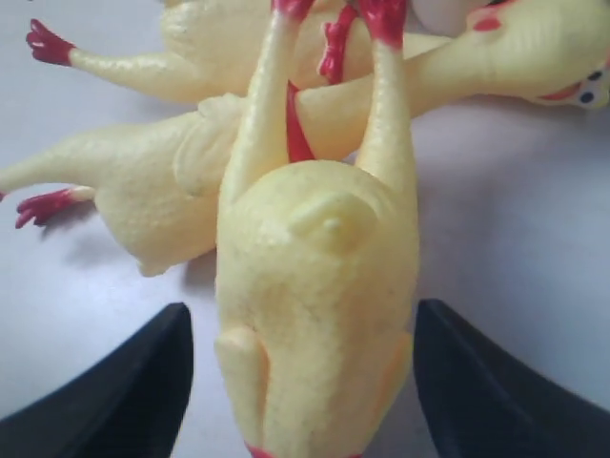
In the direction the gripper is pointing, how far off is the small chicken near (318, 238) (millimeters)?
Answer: 34
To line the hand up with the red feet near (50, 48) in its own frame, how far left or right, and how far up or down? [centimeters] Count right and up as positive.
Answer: [-16.7, 6.2]
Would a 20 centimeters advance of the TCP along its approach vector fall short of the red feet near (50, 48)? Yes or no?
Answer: yes
